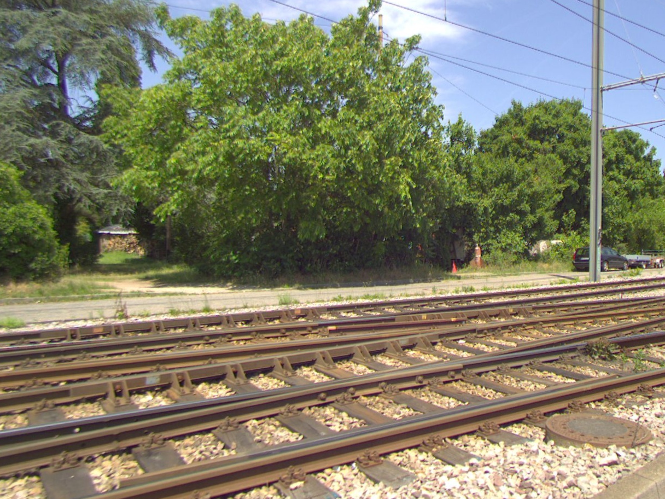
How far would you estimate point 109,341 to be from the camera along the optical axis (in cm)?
791

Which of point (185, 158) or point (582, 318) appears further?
point (185, 158)

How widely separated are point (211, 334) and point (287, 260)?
1171cm

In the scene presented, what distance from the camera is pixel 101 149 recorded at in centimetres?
2647

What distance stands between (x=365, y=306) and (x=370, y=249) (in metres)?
10.4

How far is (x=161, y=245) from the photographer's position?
40072 millimetres

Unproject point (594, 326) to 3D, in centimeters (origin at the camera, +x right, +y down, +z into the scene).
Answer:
(502, 143, 991)

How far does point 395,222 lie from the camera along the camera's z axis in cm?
2092

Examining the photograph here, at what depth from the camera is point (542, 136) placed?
1667 inches

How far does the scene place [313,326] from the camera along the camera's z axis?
9.26 meters

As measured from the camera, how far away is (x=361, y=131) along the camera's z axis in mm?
18265

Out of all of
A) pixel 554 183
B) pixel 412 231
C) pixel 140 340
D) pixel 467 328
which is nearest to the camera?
pixel 140 340

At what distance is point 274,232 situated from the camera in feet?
66.2

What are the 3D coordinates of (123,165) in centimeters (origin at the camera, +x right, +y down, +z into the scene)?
(-820, -323, 2272)

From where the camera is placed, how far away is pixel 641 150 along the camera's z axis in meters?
39.0

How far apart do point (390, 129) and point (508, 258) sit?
14.2 m

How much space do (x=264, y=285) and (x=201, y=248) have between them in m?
4.97

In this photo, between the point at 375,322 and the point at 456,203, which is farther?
the point at 456,203

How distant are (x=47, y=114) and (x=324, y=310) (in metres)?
20.7

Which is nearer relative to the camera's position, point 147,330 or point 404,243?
point 147,330

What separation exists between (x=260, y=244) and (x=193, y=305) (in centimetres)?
702

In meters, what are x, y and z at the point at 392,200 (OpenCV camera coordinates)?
(2.29, -1.78, 20.28)

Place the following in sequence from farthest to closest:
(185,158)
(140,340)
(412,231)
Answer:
(412,231) > (185,158) > (140,340)
